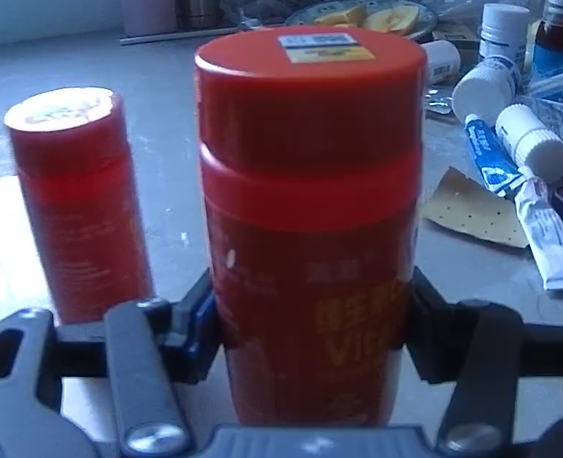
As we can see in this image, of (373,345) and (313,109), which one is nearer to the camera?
(313,109)

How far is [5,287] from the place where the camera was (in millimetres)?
284

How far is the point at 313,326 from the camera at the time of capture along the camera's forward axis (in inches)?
3.90

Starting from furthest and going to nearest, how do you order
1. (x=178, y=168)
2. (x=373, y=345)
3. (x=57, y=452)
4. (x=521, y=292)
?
(x=178, y=168) → (x=521, y=292) → (x=373, y=345) → (x=57, y=452)

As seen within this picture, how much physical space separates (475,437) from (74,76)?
0.66 meters

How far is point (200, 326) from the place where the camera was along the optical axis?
108mm

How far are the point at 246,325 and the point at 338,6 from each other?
72.7cm

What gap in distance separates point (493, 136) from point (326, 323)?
36.0 cm

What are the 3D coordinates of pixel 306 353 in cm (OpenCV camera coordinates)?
(0.5, 2.4, 10.3)

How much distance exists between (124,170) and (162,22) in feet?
2.11

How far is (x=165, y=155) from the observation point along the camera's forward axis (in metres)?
0.43

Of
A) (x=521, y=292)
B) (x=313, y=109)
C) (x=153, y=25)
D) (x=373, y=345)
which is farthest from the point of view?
(x=153, y=25)

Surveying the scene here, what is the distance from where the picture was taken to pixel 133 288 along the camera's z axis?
229mm

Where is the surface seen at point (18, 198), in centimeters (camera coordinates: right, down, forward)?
(-19.5, -1.7, 37.0)

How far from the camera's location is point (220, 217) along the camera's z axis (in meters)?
0.10

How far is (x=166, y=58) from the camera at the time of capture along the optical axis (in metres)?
0.67

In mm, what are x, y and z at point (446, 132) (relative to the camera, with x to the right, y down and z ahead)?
(143, -82, 451)

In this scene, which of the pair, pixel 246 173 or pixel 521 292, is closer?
pixel 246 173

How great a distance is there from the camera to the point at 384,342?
0.11m

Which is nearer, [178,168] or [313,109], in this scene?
[313,109]

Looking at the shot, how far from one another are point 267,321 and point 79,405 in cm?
14.7

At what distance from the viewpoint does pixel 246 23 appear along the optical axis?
0.70 m

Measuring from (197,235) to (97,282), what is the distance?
11.7cm
